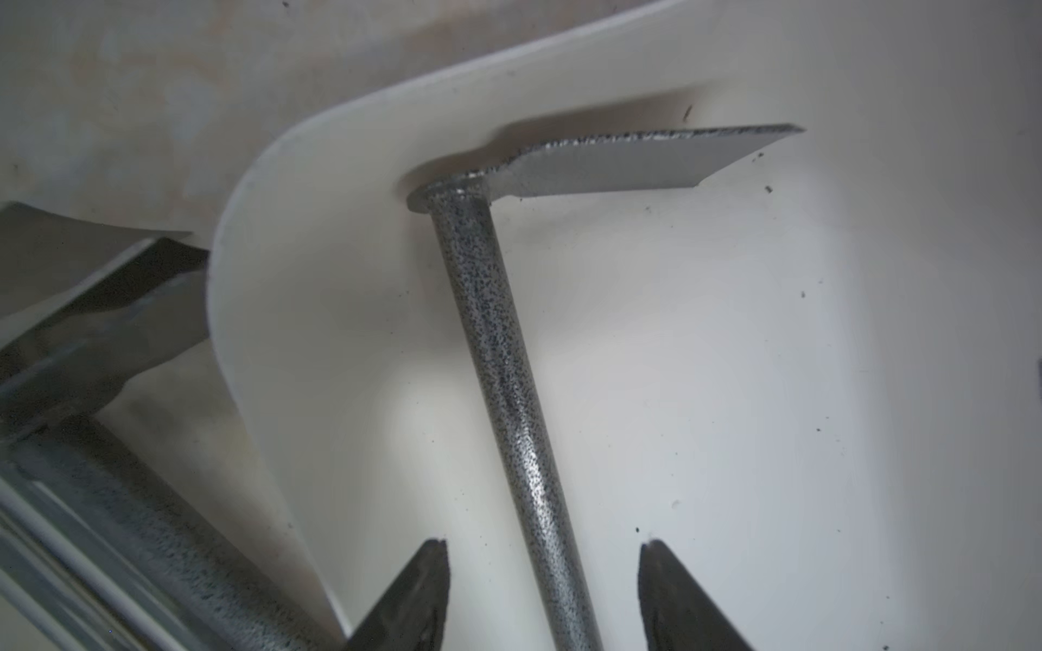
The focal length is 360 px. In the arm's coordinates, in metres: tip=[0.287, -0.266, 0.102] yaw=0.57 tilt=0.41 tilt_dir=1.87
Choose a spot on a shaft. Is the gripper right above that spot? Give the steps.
Shaft: at (461, 215)
Spot straight below the gripper: (513, 457)
Error right in the picture ≈ -0.019 m
Error up in the picture ≈ 0.088 m
Picture right, in the arm's axes = (cos(yaw), sin(yaw)) = (cos(0.57), sin(0.57)) = (0.842, 0.540)
Picture up, in the arm's axes = (-sin(yaw), cos(yaw)) = (-0.540, 0.842)
Move = error right · picture right + error up · picture up = -0.019 · (0.842, 0.540) + 0.088 · (-0.540, 0.842) = (-0.064, 0.064) m
Goal = tip + move = (0.287, -0.266) + (-0.064, 0.064) = (0.223, -0.202) m
Distance to move = √((-0.064)² + 0.064²) = 0.091 m
Lined up (within 0.02 m)? 0.091 ≥ 0.02, so no
